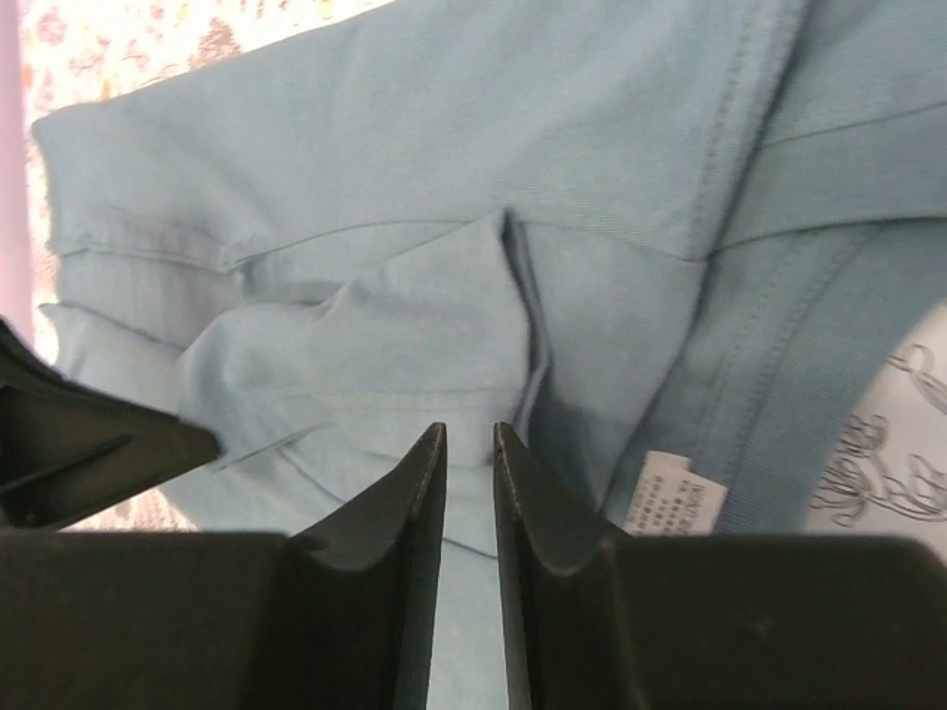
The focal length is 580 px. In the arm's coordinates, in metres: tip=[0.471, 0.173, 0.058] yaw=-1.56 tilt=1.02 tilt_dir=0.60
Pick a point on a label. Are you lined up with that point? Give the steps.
Label: at (675, 502)
Going straight down, the gripper lands at: (561, 415)
Gap right in the image ≈ 0.038 m
Gap up in the image ≈ -0.018 m
Image right, in the arm's axes = (cos(yaw), sin(yaw)) = (cos(-1.56), sin(-1.56)) = (0.011, -1.000)
Image up, in the arm's axes = (-sin(yaw), cos(yaw)) = (1.000, 0.011)
Move = gap right · image right + gap up · image up = 0.038 · (0.011, -1.000) + (-0.018) · (1.000, 0.011) = (-0.018, -0.038) m
Target = tip + move = (0.471, 0.173) + (-0.018, -0.038) = (0.453, 0.135) m
Length of the move = √((-0.018)² + (-0.038)²) = 0.042 m
Lined up (within 0.02 m)? 0.042 ≥ 0.02, so no
